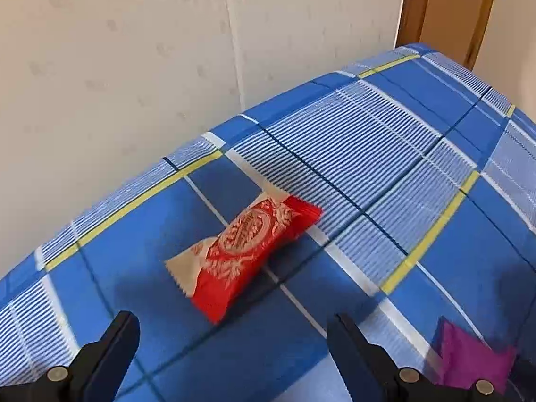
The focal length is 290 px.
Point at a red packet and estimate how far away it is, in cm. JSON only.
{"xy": [212, 272], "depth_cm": 16.6}
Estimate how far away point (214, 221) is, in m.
0.196
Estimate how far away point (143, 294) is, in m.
0.177
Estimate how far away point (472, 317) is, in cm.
14.0
